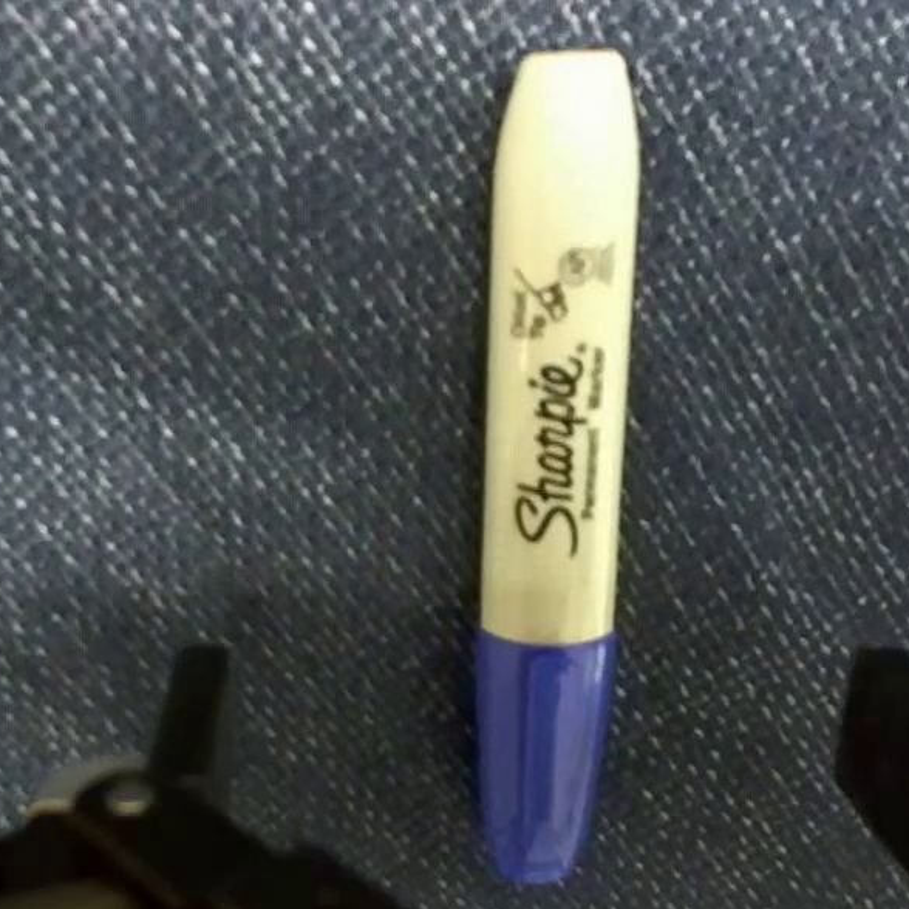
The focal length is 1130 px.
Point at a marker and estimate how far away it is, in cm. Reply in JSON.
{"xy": [568, 149], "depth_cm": 15.3}
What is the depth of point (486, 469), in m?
0.176
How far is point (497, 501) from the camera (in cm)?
17.6
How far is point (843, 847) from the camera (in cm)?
21.3
